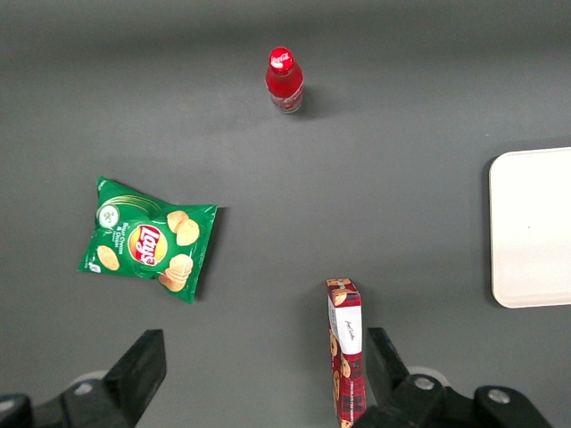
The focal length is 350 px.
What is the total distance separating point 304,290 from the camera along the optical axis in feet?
1.981

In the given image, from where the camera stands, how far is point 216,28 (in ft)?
1.855

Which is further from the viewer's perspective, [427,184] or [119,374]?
[427,184]

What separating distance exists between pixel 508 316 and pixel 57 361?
809 mm

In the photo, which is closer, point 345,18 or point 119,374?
point 119,374

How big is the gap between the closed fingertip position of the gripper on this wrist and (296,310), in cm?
45.9

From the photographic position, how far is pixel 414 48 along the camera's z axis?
0.560 m

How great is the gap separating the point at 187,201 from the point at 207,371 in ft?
1.022

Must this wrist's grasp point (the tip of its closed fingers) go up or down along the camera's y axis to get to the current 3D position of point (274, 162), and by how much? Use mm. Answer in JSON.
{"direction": "up", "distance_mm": 148}

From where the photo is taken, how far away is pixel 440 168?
1.919ft

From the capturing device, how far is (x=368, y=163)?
0.587 metres

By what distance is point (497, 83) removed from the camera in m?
0.563

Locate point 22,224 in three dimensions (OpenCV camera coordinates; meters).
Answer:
(-0.462, 0.010, 0.599)

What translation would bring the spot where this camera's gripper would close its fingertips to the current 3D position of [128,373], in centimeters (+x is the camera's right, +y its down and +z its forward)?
(-4.2, 0.0, -4.7)

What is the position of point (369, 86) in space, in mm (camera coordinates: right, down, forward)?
(134, -218, 567)

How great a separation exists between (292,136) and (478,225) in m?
0.350

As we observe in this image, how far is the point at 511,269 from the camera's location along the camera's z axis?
1.958 ft

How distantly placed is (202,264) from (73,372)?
12.31 inches

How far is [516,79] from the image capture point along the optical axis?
56.1 cm

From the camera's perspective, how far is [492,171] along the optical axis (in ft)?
1.877

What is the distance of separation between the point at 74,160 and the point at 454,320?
71.9cm

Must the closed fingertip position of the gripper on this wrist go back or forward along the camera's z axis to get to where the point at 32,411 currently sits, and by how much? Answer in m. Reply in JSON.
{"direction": "back", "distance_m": 0.063}

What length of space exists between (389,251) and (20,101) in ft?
2.219

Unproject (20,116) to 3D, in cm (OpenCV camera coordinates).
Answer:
(-45.3, -17.3, 58.3)

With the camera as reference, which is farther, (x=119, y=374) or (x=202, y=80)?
(x=202, y=80)
